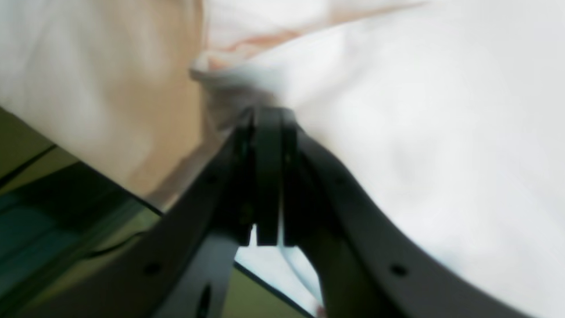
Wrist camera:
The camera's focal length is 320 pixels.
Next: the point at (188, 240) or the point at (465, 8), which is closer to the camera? point at (188, 240)
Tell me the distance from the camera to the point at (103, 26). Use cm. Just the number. 14.3
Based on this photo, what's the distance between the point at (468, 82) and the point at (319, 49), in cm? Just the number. 6.1
